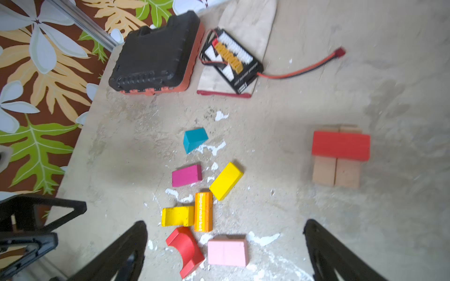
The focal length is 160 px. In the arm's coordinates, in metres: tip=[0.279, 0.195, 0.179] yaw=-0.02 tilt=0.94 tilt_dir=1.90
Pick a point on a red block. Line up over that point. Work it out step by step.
Red block: pixel (341, 146)
Spot straight below the gripper: (271, 217)
Error right in the image ≈ 0.101 m
Error up in the image ≈ 0.078 m
Image right, in the arm's axes = (cos(yaw), sin(yaw)) = (cos(-0.02), sin(-0.02)) = (1.000, -0.020)
Image up, in the arm's axes = (-sin(yaw), cos(yaw)) = (0.020, 1.000)
Move = error right × image right + error up × image up = 0.101 × (1.000, -0.020) + 0.078 × (0.020, 1.000) = (0.103, 0.076) m
Goal = tip + move = (0.279, 0.195) + (0.103, 0.076) = (0.382, 0.271) m
Distance to move = √(0.103² + 0.076²) = 0.128 m
Lined up to begin with (within 0.02 m)? 0.128 ≥ 0.02, so no
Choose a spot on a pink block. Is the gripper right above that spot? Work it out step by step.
Pink block: pixel (227, 253)
Spot straight below the gripper: (271, 217)
Error right in the image ≈ -0.066 m
Error up in the image ≈ -0.045 m
Image right, in the arm's axes = (cos(yaw), sin(yaw)) = (cos(-0.02), sin(-0.02)) = (1.000, -0.020)
Image up, in the arm's axes = (-sin(yaw), cos(yaw)) = (0.020, 1.000)
Move = error right × image right + error up × image up = -0.066 × (1.000, -0.020) + (-0.045) × (0.020, 1.000) = (-0.067, -0.044) m
Goal = tip + move = (0.279, 0.195) + (-0.067, -0.044) = (0.212, 0.151) m
Distance to move = √((-0.067)² + (-0.044)²) = 0.080 m
Lined up (within 0.02 m)? 0.080 ≥ 0.02, so no
